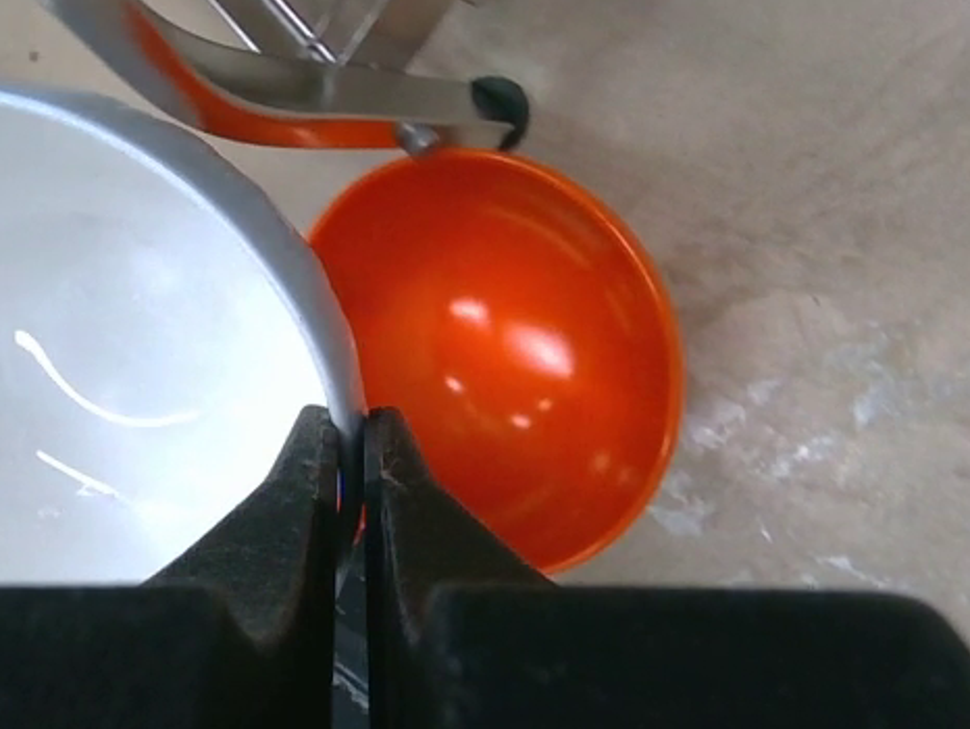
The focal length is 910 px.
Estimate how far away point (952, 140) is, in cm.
21.2
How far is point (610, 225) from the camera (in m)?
0.205
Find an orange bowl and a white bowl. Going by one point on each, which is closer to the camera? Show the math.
Orange bowl: pixel (496, 278), depth: about 25.0 cm
White bowl: pixel (5, 336), depth: about 17.4 cm
Depths: 17.4 < 25.0
Closer: white bowl
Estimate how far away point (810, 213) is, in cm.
23.1
